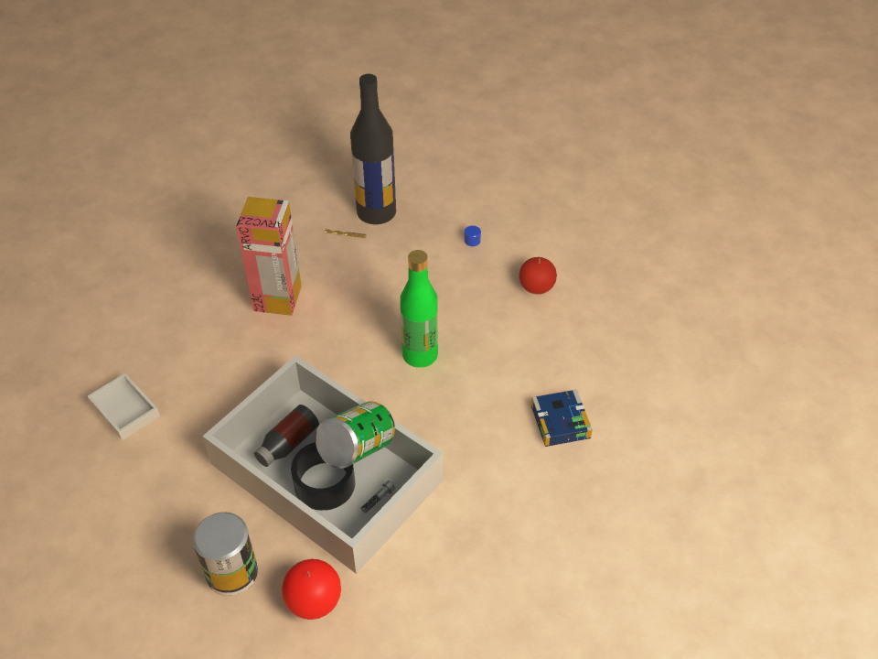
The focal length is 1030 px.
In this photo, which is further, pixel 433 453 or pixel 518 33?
pixel 518 33

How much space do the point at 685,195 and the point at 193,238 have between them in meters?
0.945

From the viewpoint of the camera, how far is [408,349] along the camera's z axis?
5.549 feet

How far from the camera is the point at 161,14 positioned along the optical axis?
2.417 metres

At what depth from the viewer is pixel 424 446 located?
1.524 metres

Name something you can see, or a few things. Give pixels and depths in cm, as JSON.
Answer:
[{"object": "cylinder", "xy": [472, 235], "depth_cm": 188.7}, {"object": "tray", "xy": [123, 406], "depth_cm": 166.2}]

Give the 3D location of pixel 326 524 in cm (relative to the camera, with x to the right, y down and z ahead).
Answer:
(-15.8, 27.3, 143.7)

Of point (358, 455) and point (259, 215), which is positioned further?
point (259, 215)

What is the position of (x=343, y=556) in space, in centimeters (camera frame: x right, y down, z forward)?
(-13.6, 32.3, 146.1)

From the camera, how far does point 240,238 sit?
5.469ft

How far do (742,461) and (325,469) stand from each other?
64.5cm

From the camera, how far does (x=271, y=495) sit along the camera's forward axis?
4.923 feet

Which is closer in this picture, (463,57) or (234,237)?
(234,237)

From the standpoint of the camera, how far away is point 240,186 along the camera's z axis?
2.018 metres

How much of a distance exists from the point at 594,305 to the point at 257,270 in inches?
23.06

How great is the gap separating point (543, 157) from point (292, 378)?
0.749 metres

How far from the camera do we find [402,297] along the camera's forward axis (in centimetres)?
162.0

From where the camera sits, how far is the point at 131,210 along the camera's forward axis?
197.1 cm
